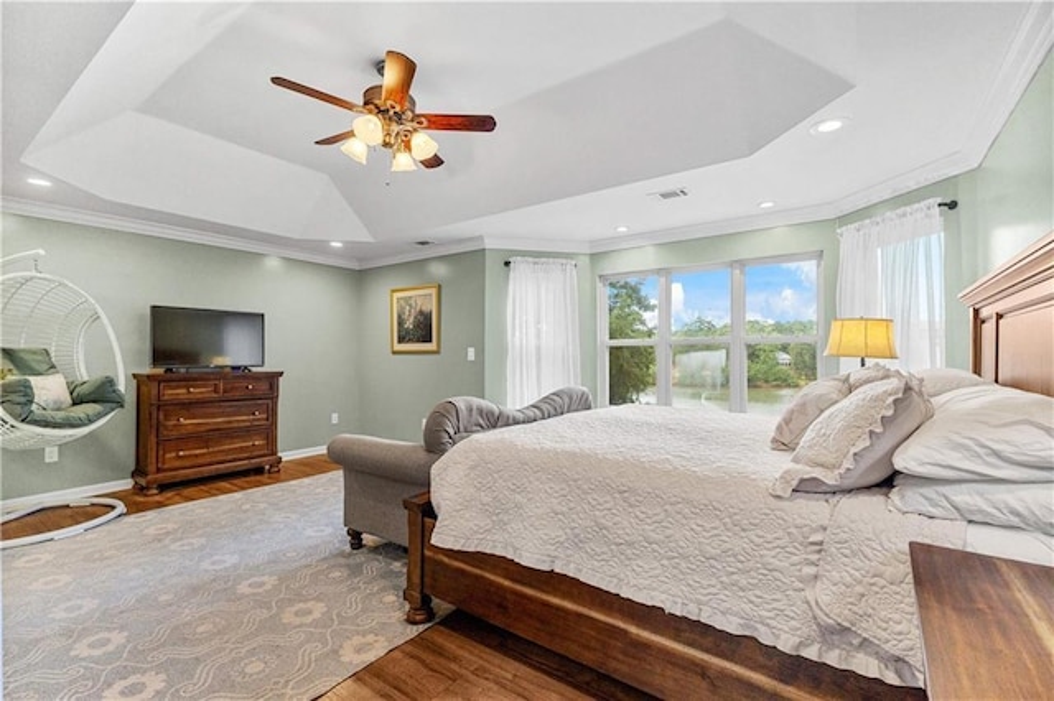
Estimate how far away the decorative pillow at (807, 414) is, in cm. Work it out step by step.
Opposite edges: (845, 375), (773, 449)
Real size ≈ 41.0 cm
Size in the image = √((845 − 773)² + (449 − 375)²) = 103 px
Focal length ≈ 470 px
Distance = focal length × real size / size in the image = 470 × 41.0 / 103 = 187.1 cm
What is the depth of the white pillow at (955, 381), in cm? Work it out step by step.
Opposite edges: (926, 394), (986, 380)
Real size ≈ 24.7 cm
Size in the image = √((986 − 926)² + (394 − 380)²) = 62 px
Distance = focal length × real size / size in the image = 470 × 24.7 / 62 = 187.2 cm
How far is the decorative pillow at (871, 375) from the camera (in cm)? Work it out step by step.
Opposite edges: (848, 388), (900, 371)
Real size ≈ 22.0 cm
Size in the image = √((900 − 848)² + (388 − 371)²) = 55 px
Distance = focal length × real size / size in the image = 470 × 22.0 / 55 = 188.0 cm
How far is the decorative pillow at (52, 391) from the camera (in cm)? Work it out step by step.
Opposite edges: (28, 376), (71, 405)
Real size ≈ 37.5 cm
Size in the image = √((71 − 28)² + (405 − 376)²) = 52 px
Distance = focal length × real size / size in the image = 470 × 37.5 / 52 = 338.9 cm
